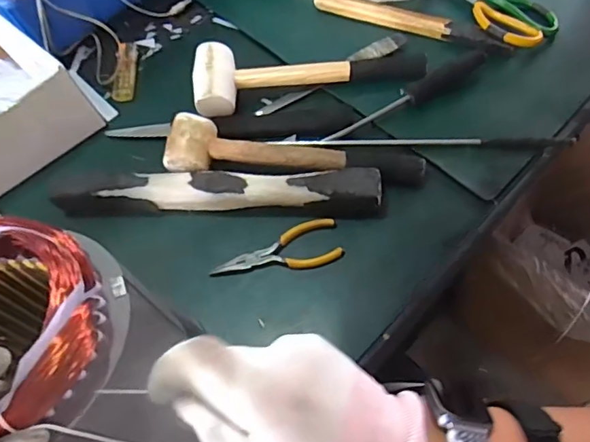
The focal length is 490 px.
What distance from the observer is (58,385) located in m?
0.284

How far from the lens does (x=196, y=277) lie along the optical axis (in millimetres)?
483

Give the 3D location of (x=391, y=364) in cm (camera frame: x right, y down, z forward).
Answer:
(13.4, 19.8, 65.6)

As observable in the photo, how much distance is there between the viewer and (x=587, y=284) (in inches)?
42.14

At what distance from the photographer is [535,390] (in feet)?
3.412

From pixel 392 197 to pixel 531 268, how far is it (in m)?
0.382

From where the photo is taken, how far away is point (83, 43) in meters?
0.715

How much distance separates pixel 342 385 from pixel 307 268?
233 millimetres

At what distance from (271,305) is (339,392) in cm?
22.6

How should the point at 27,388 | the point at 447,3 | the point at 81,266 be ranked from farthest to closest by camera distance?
1. the point at 447,3
2. the point at 81,266
3. the point at 27,388

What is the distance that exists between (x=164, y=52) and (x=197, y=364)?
1.816ft

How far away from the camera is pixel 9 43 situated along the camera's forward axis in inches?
25.13

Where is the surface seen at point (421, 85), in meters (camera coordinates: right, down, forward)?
(0.143, -0.151, 0.544)

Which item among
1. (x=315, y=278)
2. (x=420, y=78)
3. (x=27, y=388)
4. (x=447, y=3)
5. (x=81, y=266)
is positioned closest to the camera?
(x=27, y=388)

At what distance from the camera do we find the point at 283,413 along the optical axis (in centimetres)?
21.5

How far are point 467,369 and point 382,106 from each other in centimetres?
79.0

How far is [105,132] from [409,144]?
343 millimetres

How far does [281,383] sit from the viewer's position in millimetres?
219

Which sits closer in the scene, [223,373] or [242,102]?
[223,373]

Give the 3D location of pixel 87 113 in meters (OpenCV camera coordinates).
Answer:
(-0.215, -0.114, 0.598)

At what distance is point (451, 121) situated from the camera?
533 millimetres

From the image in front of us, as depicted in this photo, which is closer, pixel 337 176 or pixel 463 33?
pixel 337 176

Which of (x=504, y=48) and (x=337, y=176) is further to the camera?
(x=504, y=48)
